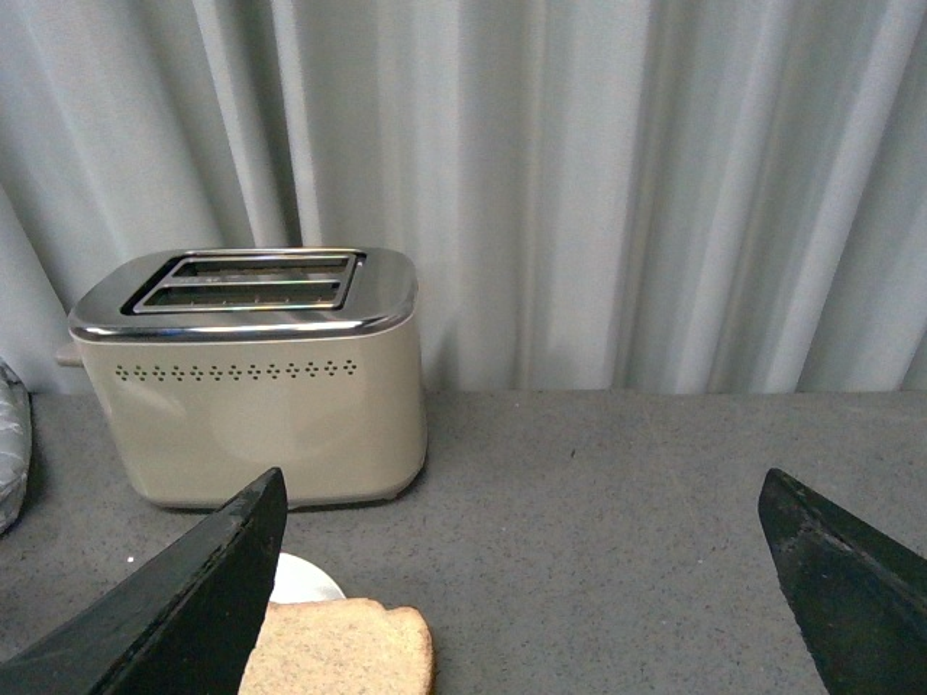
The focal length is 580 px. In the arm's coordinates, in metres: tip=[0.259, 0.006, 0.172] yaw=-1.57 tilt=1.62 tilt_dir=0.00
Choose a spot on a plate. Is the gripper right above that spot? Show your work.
Plate: pixel (300, 582)
Going straight down, the gripper lands: below the image
Gap right in the image: about -0.134 m
Gap up in the image: about 0.212 m
Image right, in the arm's axes = (cos(yaw), sin(yaw)) = (cos(-1.57), sin(-1.57)) = (0.001, -1.000)
Image up, in the arm's axes = (-sin(yaw), cos(yaw)) = (1.000, 0.001)
Move = gap right * image right + gap up * image up = -0.134 * (0.001, -1.000) + 0.212 * (1.000, 0.001) = (0.212, 0.134) m
Goal = tip + move = (0.259, 0.006) + (0.212, 0.134) = (0.471, 0.140) m
Distance to move = sqrt(0.212^2 + 0.134^2) = 0.251 m
Lined up (within 0.02 m)? 0.251 >= 0.02, so no
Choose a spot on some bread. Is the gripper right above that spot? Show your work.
Bread: pixel (349, 645)
Going straight down, the gripper lands: below the image
Gap right in the image: about -0.086 m
Gap up in the image: about 0.151 m
Image right, in the arm's axes = (cos(yaw), sin(yaw)) = (cos(-1.57), sin(-1.57)) = (0.001, -1.000)
Image up, in the arm's axes = (-sin(yaw), cos(yaw)) = (1.000, 0.001)
Move = gap right * image right + gap up * image up = -0.086 * (0.001, -1.000) + 0.151 * (1.000, 0.001) = (0.151, 0.086) m
Goal = tip + move = (0.259, 0.006) + (0.151, 0.086) = (0.410, 0.092) m
Distance to move = sqrt(0.151^2 + 0.086^2) = 0.174 m
Lined up (within 0.02 m)? 0.174 >= 0.02, so no
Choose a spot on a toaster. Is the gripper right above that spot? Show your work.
Toaster: pixel (236, 362)
Going straight down, the gripper lands: below the image
Gap right in the image: about -0.170 m
Gap up in the image: about 0.274 m
Image right, in the arm's axes = (cos(yaw), sin(yaw)) = (cos(-1.57), sin(-1.57)) = (0.001, -1.000)
Image up, in the arm's axes = (-sin(yaw), cos(yaw)) = (1.000, 0.001)
Move = gap right * image right + gap up * image up = -0.170 * (0.001, -1.000) + 0.274 * (1.000, 0.001) = (0.274, 0.170) m
Goal = tip + move = (0.259, 0.006) + (0.274, 0.170) = (0.533, 0.176) m
Distance to move = sqrt(0.274^2 + 0.170^2) = 0.322 m
Lined up (within 0.02 m)? 0.322 >= 0.02, so no
